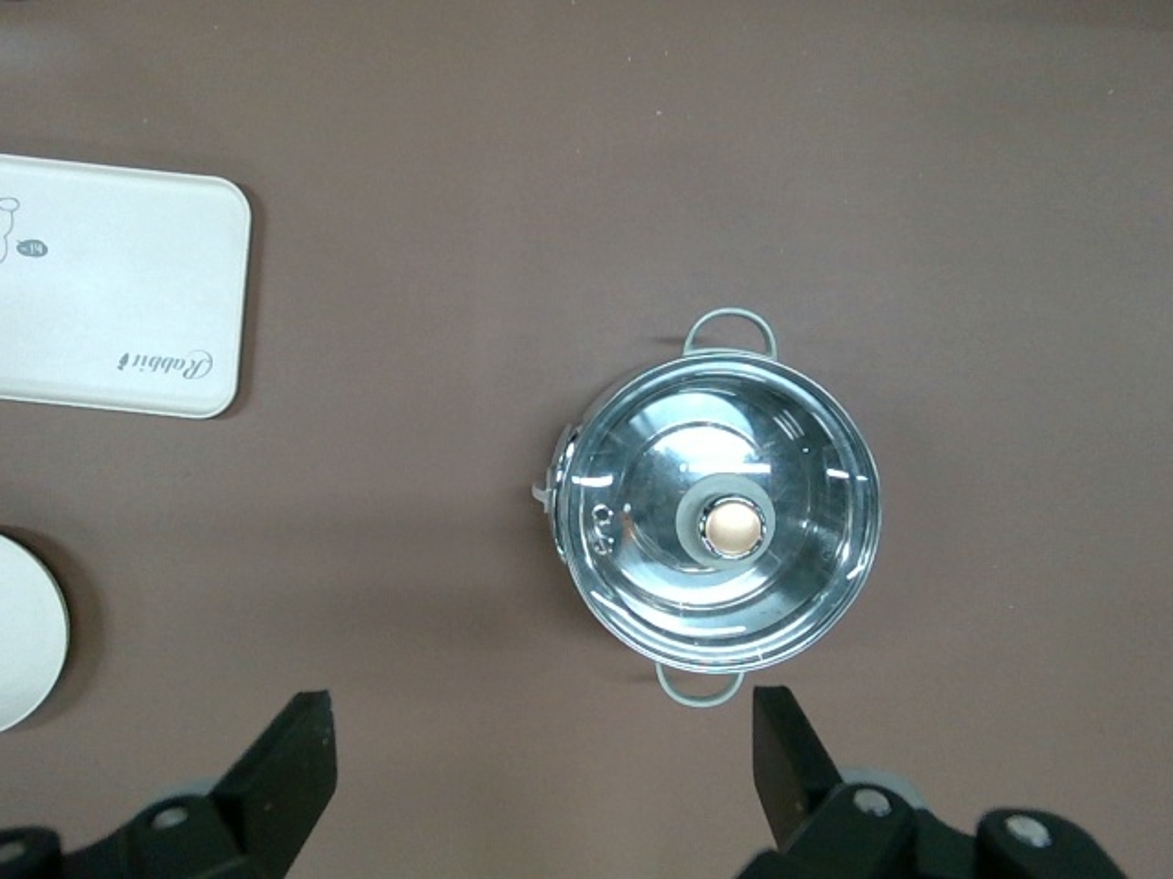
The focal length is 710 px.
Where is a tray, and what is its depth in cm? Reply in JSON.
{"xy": [110, 295], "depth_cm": 65.2}
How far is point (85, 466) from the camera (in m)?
0.67
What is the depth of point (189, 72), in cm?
64.3
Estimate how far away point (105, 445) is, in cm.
66.4
